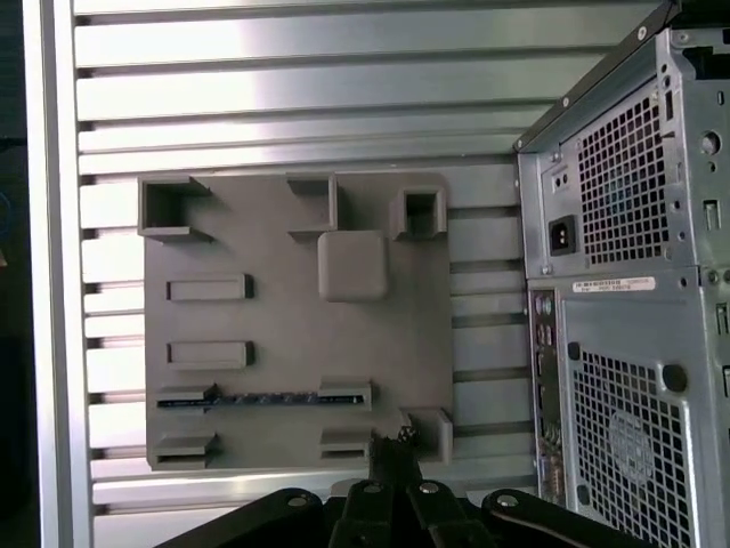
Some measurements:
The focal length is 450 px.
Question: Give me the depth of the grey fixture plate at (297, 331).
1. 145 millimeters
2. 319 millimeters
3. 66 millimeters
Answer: 2

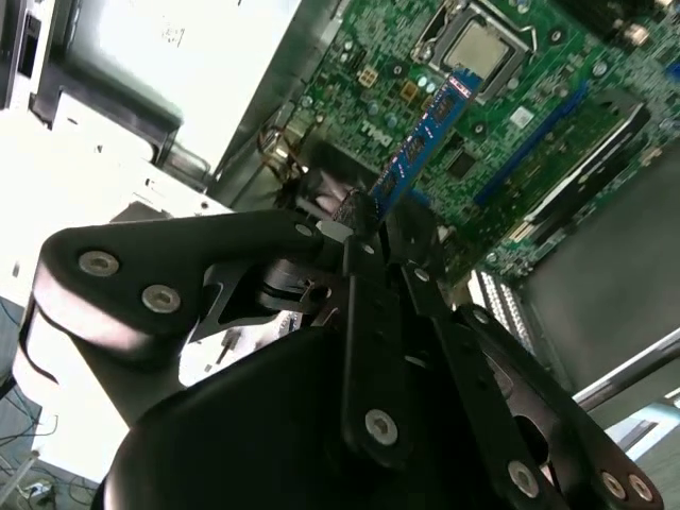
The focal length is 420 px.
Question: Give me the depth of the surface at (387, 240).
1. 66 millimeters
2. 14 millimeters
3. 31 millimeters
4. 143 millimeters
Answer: 4

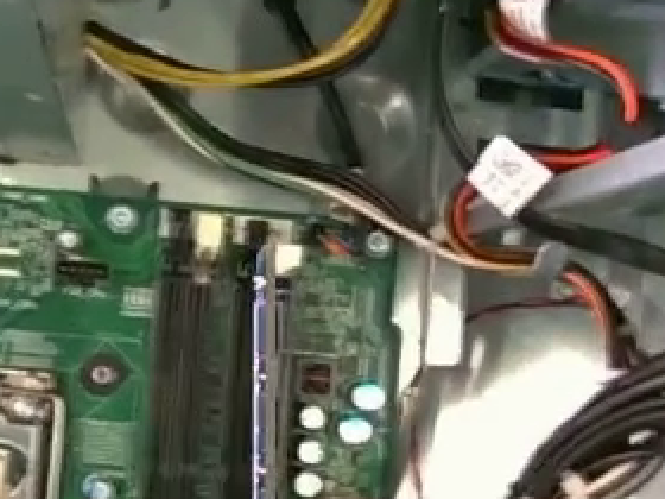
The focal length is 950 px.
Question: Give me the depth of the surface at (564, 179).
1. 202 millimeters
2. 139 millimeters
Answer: 1

